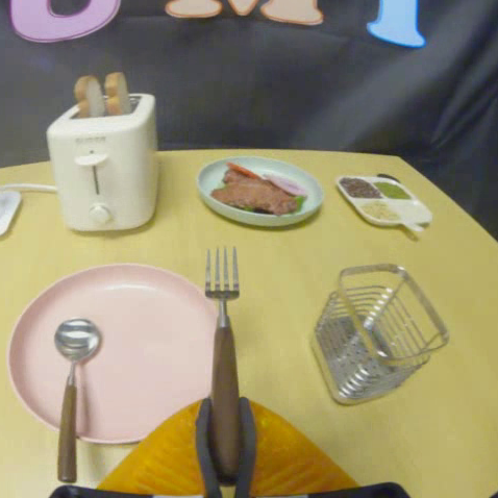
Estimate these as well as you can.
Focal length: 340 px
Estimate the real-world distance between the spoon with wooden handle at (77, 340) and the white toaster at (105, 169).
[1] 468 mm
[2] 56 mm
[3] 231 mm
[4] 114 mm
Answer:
[3] 231 mm
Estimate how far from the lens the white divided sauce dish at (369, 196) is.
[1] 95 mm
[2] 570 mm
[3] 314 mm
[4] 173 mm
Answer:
[2] 570 mm
